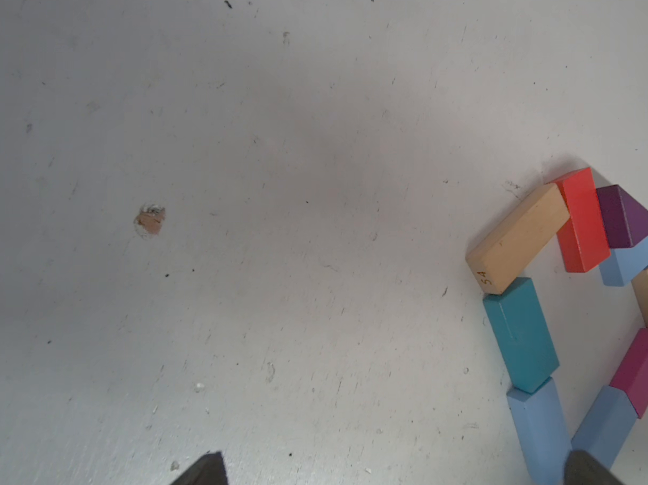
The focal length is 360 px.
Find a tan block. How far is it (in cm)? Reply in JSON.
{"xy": [503, 253], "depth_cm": 21.0}
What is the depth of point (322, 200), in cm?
17.5
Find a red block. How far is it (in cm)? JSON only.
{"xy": [581, 236], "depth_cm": 23.9}
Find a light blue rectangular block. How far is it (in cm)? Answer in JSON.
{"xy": [624, 265], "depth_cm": 26.0}
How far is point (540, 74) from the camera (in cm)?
25.1
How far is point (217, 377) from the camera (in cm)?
15.3
